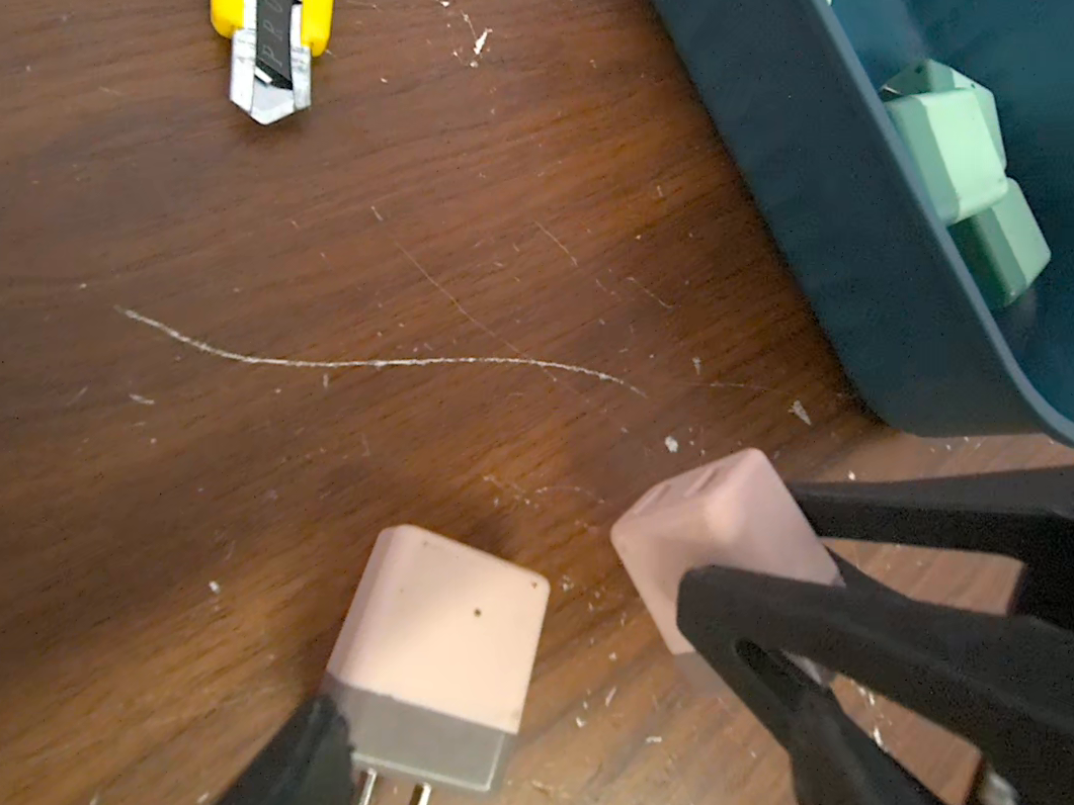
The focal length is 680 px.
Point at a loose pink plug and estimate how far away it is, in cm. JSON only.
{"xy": [440, 648], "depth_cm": 14.4}
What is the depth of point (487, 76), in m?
0.21
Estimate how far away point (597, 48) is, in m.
0.24
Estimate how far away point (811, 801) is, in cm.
8.4
